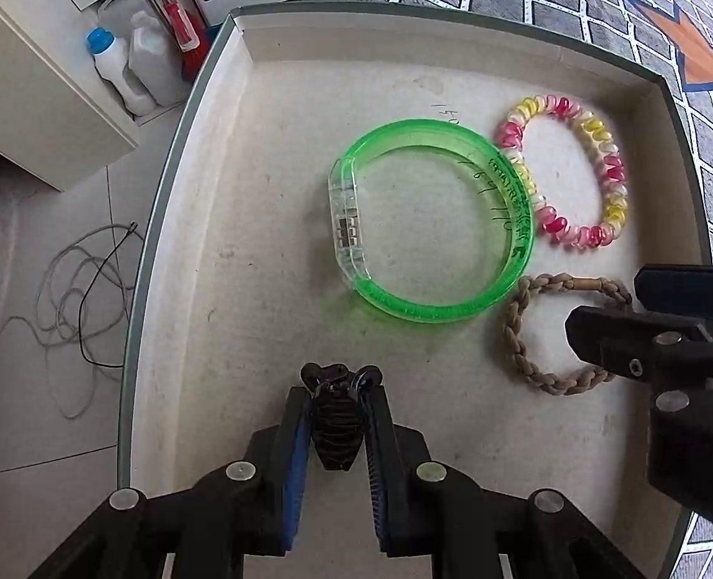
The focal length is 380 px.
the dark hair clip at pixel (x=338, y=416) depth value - 4.6 in
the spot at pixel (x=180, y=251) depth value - 5.3 in
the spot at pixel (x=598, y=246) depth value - 5.5 in
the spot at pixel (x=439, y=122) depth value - 5.3 in
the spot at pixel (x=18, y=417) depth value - 27.3 in
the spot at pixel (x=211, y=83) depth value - 5.3 in
